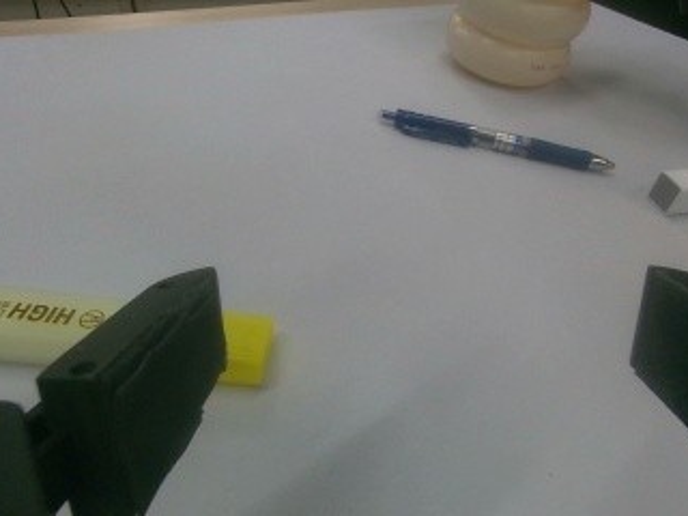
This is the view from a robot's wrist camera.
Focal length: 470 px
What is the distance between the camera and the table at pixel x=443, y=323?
Roughly 182 mm from the viewpoint.
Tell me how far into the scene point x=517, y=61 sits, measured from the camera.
Approximately 328 mm.
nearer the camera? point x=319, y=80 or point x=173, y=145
That's point x=173, y=145.
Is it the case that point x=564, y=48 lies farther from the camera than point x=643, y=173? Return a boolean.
True
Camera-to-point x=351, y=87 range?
Approximately 327 mm.
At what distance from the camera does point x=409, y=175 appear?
Depth: 254 mm.
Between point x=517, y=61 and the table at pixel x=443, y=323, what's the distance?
roughly 240 mm
